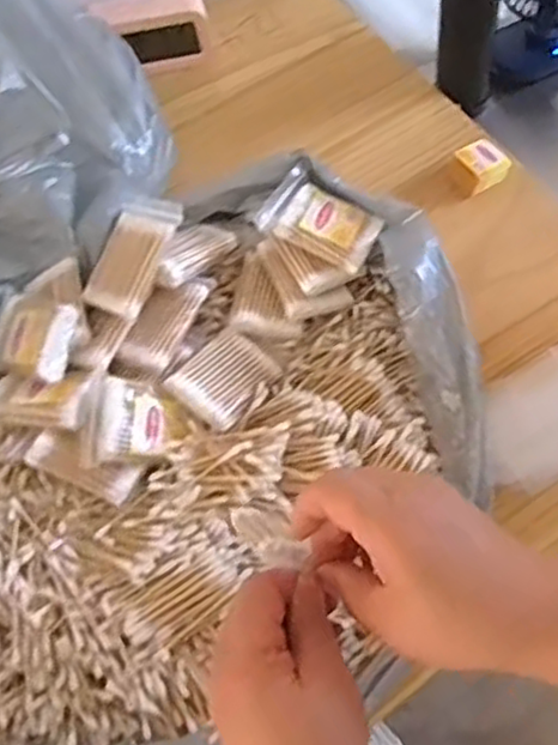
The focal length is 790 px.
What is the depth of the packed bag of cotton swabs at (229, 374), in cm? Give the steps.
Edges: (254, 341), (190, 412)
True span ≈ 7.1 cm
Span in the image = √((254 − 190)² + (412 − 341)²) = 96 px
Depth = focal length × true span ÷ span in the image = 790 × 7.1 ÷ 96 = 58.4 cm
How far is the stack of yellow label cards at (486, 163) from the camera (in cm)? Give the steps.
Edges: (459, 181), (508, 155)
True span ≈ 5.6 cm
Span in the image = √((508 − 459)² + (181 − 155)²) = 55 px
Depth = focal length × true span ÷ span in the image = 790 × 5.6 ÷ 55 = 80.4 cm
